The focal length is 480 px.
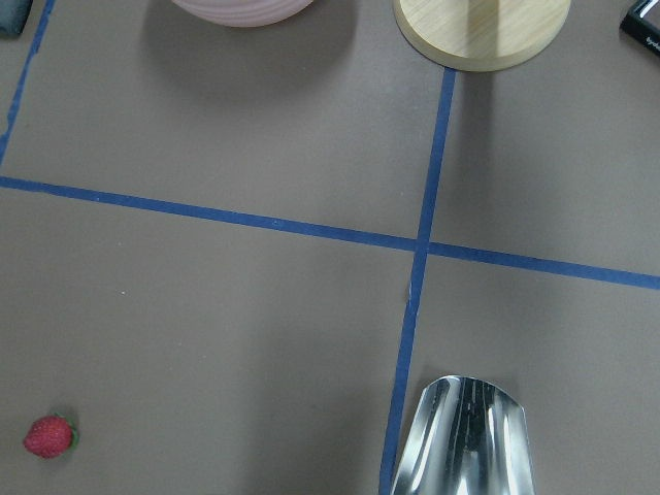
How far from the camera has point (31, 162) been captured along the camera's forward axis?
0.444 meters

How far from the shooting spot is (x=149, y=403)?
0.387 metres

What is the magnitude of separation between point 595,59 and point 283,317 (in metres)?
0.338

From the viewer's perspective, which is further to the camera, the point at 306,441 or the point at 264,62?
the point at 264,62

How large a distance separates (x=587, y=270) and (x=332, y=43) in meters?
0.288

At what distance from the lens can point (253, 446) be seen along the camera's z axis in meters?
0.371

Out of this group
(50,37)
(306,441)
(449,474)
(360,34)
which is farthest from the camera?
(50,37)

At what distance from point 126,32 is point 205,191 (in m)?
0.186

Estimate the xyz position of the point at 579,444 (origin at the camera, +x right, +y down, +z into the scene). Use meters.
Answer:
(0.179, 0.144, 0.344)

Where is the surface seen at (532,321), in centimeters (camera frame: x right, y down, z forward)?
(15.4, 5.8, 36.5)

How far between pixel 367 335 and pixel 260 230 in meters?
0.125

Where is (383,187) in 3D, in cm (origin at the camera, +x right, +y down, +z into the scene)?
(4.3, -4.9, 39.9)

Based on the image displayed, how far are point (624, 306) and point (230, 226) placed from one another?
317mm

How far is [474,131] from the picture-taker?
1.309 feet

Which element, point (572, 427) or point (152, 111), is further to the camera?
point (152, 111)

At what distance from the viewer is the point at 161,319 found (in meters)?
0.399

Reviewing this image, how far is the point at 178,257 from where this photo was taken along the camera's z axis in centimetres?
40.8

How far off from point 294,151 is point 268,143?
0.96 inches

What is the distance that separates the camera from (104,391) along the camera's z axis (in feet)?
1.289

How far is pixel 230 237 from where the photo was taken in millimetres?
406

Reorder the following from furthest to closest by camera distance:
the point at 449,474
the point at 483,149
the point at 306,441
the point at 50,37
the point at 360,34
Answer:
the point at 50,37 → the point at 360,34 → the point at 483,149 → the point at 306,441 → the point at 449,474

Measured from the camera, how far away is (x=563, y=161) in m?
0.385
